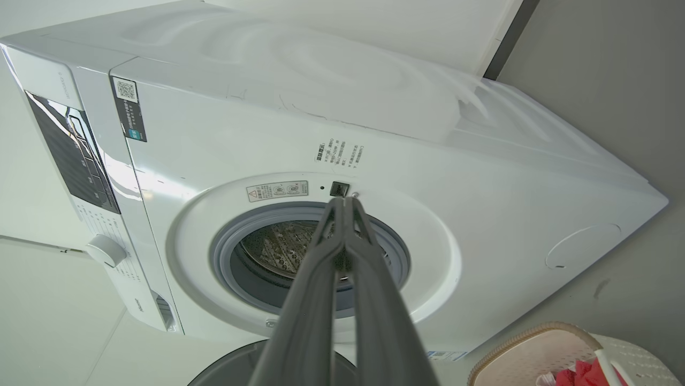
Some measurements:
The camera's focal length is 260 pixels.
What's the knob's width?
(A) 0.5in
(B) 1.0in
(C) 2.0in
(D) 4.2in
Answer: C
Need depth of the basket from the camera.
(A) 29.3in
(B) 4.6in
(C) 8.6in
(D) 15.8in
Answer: D
